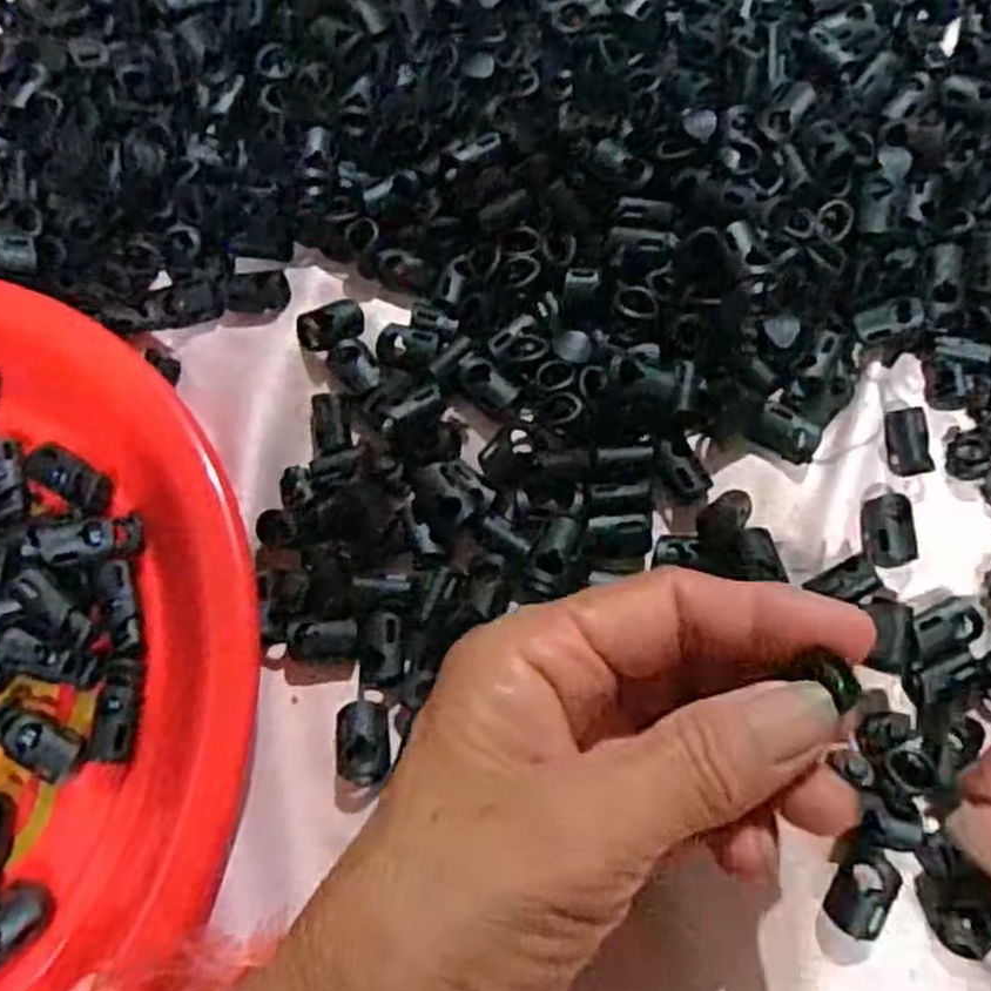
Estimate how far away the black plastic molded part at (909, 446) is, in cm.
27.2
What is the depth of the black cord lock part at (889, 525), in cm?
26.4
